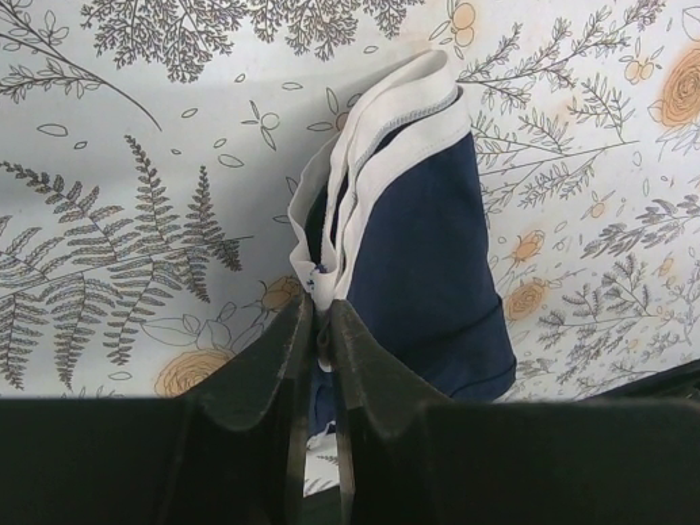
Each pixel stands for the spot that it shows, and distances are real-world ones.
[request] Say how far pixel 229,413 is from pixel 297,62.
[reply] 146 millimetres
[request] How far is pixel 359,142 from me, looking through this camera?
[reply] 190 millimetres
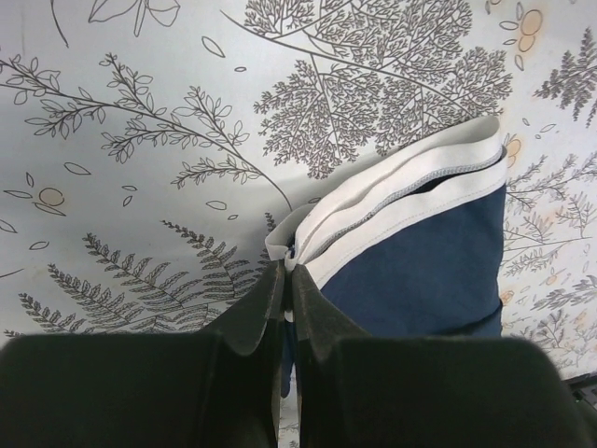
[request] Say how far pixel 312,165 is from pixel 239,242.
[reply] 47 millimetres
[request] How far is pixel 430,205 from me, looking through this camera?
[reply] 176 millimetres
